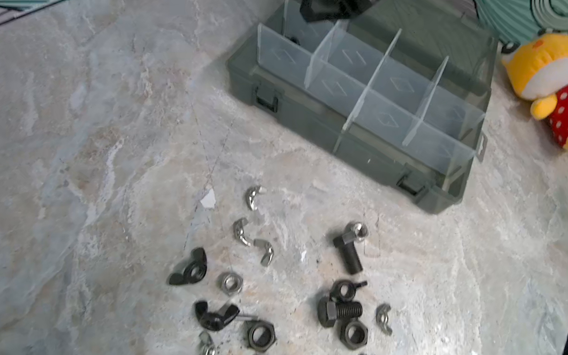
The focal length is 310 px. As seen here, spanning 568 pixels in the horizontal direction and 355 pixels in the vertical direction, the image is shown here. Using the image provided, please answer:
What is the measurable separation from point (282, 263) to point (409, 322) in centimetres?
14.1

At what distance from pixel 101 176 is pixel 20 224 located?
7.2 centimetres

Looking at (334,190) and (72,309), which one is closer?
(72,309)

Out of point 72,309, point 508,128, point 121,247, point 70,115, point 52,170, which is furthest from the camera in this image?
point 508,128

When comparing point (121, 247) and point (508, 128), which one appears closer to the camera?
point (121, 247)

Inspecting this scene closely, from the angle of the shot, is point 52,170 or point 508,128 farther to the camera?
point 508,128

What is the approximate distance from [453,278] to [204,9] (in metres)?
0.46

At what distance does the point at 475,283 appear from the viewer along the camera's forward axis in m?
0.32

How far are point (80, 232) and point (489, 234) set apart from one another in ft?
1.44

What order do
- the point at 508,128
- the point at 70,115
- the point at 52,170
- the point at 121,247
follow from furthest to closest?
1. the point at 508,128
2. the point at 70,115
3. the point at 52,170
4. the point at 121,247

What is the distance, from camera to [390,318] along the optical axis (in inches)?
11.84

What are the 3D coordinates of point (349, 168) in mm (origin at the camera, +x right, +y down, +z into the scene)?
(81, -10, 377)

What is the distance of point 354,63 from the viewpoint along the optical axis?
0.42m

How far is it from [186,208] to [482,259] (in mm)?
337

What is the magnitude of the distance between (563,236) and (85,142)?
578 millimetres

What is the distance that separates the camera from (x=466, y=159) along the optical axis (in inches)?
13.41

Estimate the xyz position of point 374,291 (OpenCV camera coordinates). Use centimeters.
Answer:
(9.5, 11.2, 31.2)

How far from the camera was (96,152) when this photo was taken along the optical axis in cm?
35.4

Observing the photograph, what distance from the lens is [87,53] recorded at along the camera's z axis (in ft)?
1.35

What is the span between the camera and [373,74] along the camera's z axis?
16.28 inches

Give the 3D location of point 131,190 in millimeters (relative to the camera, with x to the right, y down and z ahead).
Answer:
(-148, 13, 339)

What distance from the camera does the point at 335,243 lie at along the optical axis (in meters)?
0.32

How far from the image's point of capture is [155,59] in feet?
1.38
